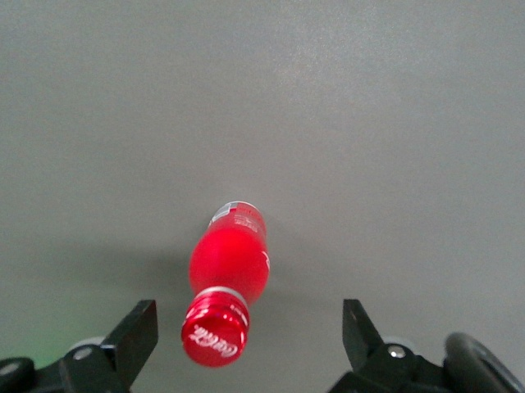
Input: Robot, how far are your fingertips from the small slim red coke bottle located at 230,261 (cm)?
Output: 2.3cm
